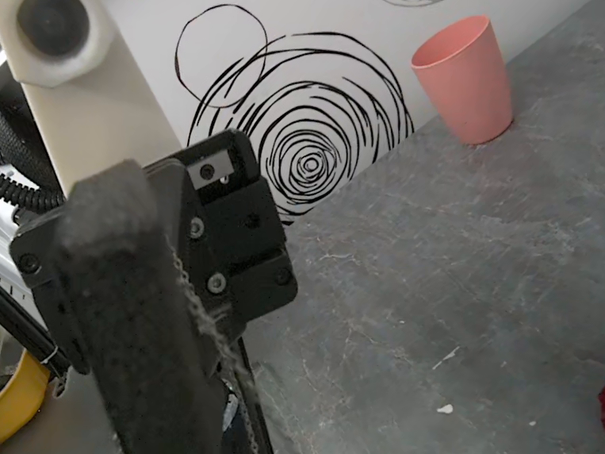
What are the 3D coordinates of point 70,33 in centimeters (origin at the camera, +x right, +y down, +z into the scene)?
(-7.3, -5.7, 16.1)

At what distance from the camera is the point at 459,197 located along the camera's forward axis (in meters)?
0.579

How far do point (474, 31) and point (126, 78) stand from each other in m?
0.494

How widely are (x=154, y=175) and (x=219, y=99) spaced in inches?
22.05

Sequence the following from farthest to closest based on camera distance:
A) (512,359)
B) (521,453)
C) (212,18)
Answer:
(212,18), (512,359), (521,453)

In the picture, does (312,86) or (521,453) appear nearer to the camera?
(521,453)

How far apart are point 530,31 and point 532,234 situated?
0.399 m

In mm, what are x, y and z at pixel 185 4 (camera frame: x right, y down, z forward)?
(-151, -257, 666)

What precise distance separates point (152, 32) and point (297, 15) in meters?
0.186

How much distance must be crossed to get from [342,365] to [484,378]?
12.2cm

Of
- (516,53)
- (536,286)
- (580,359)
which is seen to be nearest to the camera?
(580,359)

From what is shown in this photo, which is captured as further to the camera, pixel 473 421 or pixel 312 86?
pixel 312 86

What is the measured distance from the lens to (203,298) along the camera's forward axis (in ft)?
0.617

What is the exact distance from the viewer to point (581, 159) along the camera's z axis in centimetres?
53.0

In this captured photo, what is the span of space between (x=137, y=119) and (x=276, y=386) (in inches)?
14.24

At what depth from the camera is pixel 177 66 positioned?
68.9cm

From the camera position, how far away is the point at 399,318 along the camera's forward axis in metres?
0.495

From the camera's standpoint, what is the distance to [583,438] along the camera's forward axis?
0.346 m

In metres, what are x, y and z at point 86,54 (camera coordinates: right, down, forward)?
(-0.070, -0.052, 0.165)

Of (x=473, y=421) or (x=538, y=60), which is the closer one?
(x=473, y=421)

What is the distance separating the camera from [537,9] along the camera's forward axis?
785 millimetres

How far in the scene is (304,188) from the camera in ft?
2.603

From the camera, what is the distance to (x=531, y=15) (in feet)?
2.579
